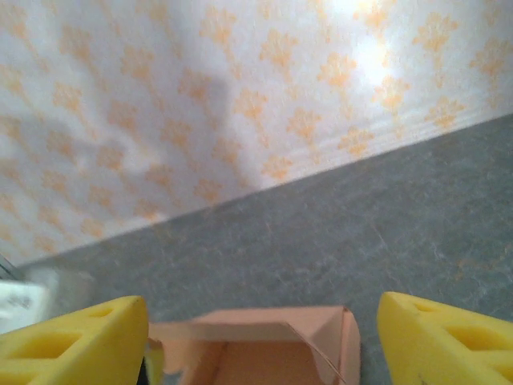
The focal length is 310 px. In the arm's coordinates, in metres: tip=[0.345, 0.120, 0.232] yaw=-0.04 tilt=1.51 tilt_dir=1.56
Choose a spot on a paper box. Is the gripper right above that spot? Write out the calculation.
Paper box: pixel (276, 350)
Spot straight below the gripper: below the image
Offset right in the image: about -0.071 m
Offset up in the image: about 0.129 m
Image right, in the arm's axes = (cos(yaw), sin(yaw)) = (cos(-0.04), sin(-0.04)) = (0.999, -0.040)
Image up, in the arm's axes = (-sin(yaw), cos(yaw)) = (0.040, 0.999)
Move = offset right * image right + offset up * image up = -0.071 * (0.999, -0.040) + 0.129 * (0.040, 0.999) = (-0.066, 0.132) m
Target = tip + move = (0.345, 0.120) + (-0.066, 0.132) = (0.279, 0.252) m
Length of the move = sqrt((-0.066)^2 + 0.132^2) = 0.148 m
Lined up (within 0.02 m)? 0.148 >= 0.02, so no
